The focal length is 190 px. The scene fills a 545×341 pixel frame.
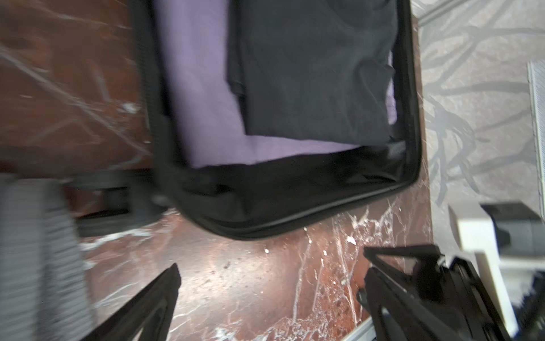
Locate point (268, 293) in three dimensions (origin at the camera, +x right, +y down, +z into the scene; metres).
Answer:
(-0.005, 0.156, 0.257)

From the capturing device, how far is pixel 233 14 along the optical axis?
175 millimetres

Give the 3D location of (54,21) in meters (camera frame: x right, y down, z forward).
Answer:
(-0.182, -0.116, 0.160)

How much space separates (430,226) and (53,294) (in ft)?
2.56

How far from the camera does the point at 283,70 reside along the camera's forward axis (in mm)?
190

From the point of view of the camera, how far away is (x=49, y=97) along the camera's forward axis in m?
0.16

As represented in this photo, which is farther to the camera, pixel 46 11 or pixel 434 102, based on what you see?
pixel 434 102

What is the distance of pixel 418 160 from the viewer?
29.5 cm

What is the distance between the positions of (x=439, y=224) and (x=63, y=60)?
90.2 cm

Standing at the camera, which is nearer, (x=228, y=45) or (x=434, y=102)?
(x=228, y=45)

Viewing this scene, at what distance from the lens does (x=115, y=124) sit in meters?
0.18

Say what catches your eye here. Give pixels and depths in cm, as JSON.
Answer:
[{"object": "folded black garment", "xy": [312, 77], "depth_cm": 21.0}]

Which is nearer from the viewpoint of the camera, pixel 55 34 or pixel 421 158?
pixel 55 34

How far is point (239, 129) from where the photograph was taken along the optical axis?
0.17 m

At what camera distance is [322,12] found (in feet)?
0.70

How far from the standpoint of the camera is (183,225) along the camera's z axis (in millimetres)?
204

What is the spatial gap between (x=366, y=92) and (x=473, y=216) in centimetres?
17.6

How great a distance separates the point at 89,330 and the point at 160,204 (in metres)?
0.12
